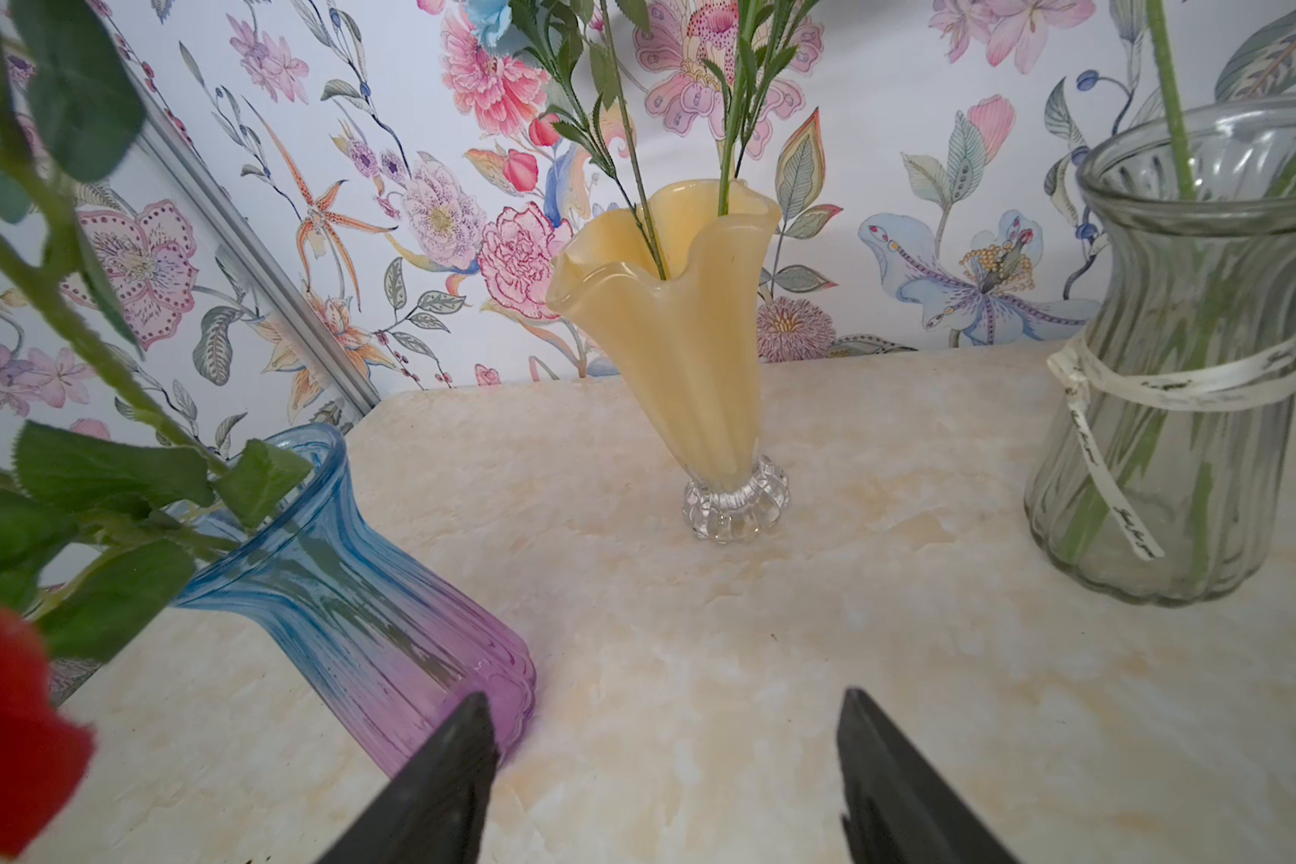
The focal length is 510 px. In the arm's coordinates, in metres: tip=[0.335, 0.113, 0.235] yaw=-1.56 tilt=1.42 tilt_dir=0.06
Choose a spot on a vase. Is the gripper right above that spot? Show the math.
Vase: at (1220, 264)
Going straight down, the gripper lands: below the picture
Gap right in the picture ≈ 0.206 m
Gap up in the picture ≈ 0.141 m
Picture right, in the arm's axes = (cos(yaw), sin(yaw)) = (cos(-1.56), sin(-1.56)) = (0.011, -1.000)
Picture up, in the arm's axes = (-sin(yaw), cos(yaw)) = (1.000, 0.011)
Move = gap right × picture right + gap up × picture up = 0.206 × (0.011, -1.000) + 0.141 × (1.000, 0.011) = (0.143, -0.204) m
New position = tip + move = (0.335, 0.113) + (0.143, -0.204) = (0.478, -0.091) m
Distance to move = √(0.143² + (-0.204)²) = 0.249 m
Lined up (within 0.02 m)? 0.249 ≥ 0.02, so no
